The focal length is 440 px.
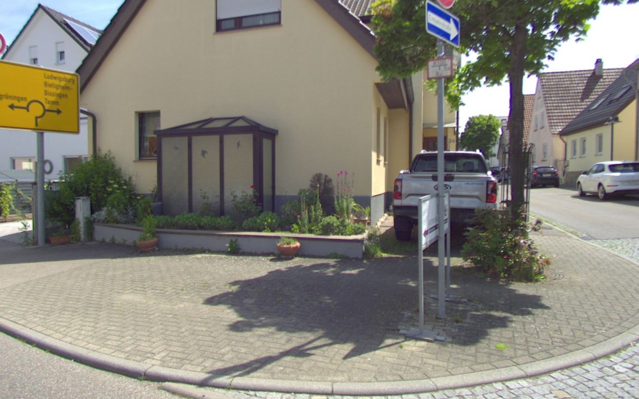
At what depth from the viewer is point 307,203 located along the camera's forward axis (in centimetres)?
898

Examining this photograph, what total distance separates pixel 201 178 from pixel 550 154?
34.7 metres

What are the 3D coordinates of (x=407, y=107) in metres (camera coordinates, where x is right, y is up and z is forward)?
(2.69, 2.80, 14.05)

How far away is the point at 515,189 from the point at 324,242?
298 cm

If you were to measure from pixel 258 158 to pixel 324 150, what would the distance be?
5.35 feet

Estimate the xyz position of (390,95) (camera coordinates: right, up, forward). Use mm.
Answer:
(1848, 2670, 11923)

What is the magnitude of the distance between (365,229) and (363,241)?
74cm

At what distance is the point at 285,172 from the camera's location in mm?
10461

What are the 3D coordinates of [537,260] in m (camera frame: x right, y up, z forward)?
(2.89, -0.78, 6.29)

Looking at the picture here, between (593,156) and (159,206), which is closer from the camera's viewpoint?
(159,206)

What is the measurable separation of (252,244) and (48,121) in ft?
20.5

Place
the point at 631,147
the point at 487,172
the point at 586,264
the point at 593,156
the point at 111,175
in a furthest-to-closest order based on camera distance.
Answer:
the point at 593,156 → the point at 631,147 → the point at 111,175 → the point at 487,172 → the point at 586,264

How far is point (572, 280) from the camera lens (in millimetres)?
6227

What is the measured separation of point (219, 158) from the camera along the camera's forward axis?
1086cm

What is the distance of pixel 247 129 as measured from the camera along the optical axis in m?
9.36

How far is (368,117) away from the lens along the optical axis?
32.8 ft

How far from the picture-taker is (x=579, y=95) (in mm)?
39012

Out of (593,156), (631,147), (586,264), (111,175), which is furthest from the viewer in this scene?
(593,156)

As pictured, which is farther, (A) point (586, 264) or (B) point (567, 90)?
(B) point (567, 90)

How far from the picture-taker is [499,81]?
829cm

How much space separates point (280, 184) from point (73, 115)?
5527 millimetres

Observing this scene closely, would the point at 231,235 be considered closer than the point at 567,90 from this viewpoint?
Yes

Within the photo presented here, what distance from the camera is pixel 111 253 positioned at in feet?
28.4
